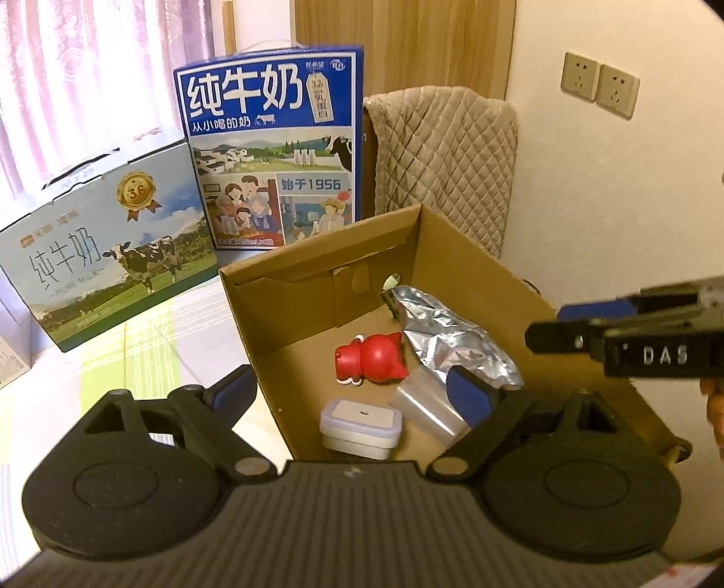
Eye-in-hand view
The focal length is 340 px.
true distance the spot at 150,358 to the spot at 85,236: 16.4 cm.
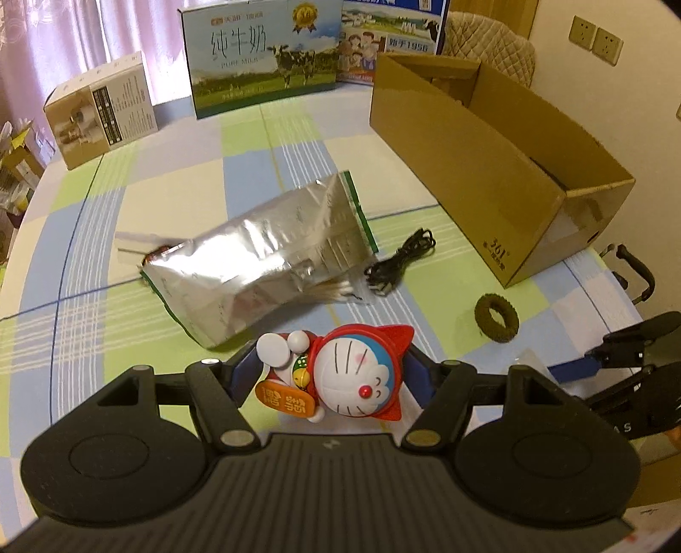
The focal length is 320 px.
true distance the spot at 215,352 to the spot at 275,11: 49.9 cm.
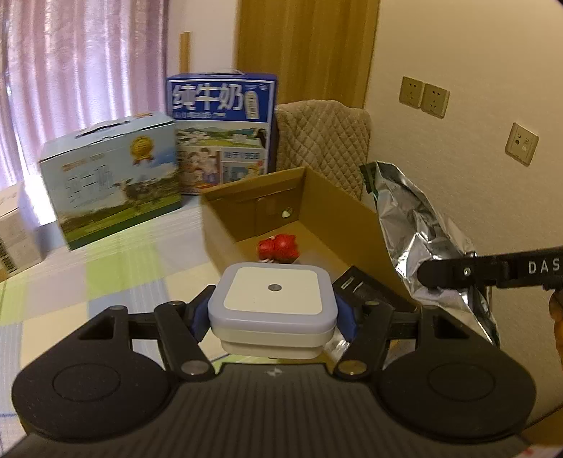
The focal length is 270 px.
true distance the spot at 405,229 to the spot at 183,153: 50.1 cm.
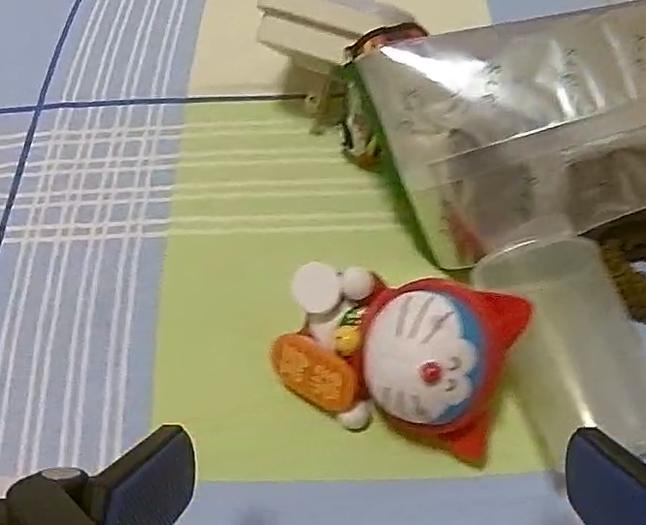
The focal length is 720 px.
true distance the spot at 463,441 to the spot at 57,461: 13.3 cm.
